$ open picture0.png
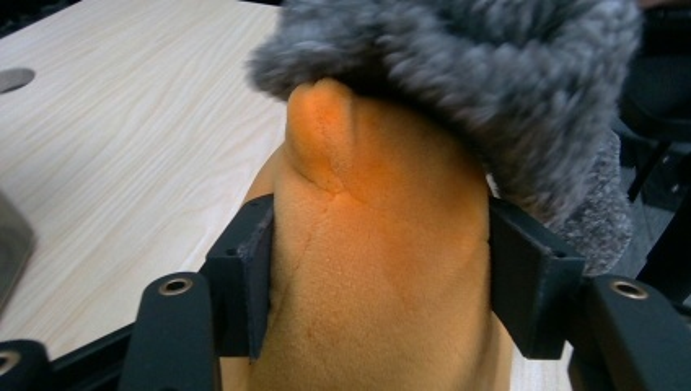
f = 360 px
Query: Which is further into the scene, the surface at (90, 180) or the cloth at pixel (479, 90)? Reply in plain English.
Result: That's the surface at (90, 180).
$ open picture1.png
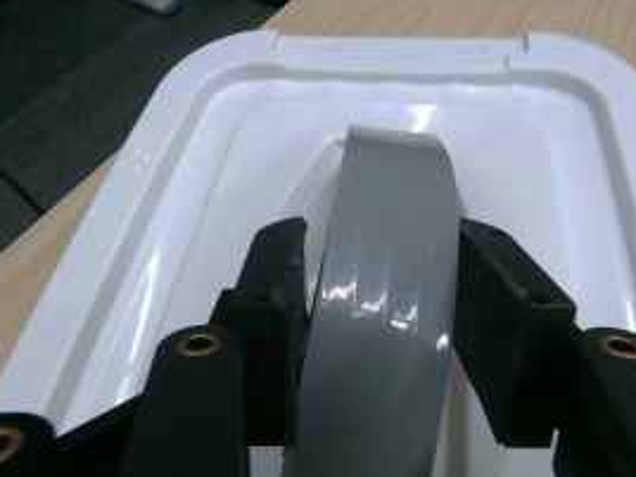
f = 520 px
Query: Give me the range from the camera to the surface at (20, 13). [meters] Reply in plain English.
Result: Maybe 1.834 m.
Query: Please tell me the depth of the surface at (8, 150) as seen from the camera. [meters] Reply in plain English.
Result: 1.423 m, roughly.
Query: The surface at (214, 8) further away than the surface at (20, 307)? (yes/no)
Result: yes
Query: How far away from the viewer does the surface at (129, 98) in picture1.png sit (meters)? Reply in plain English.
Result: About 1.482 m.
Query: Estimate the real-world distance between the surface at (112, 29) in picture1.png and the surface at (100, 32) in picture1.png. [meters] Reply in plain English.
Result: Estimated: 0.039 m.
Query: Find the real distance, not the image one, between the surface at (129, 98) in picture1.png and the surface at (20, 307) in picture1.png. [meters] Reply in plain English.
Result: ~1.313 m
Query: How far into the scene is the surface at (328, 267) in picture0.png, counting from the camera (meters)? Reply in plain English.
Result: It's 0.079 m away.
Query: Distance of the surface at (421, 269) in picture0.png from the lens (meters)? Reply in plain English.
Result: It's 0.080 m away.
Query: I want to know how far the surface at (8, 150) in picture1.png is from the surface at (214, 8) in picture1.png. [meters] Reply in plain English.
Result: approx 0.774 m
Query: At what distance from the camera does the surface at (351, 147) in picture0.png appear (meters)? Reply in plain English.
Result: Around 0.081 m.
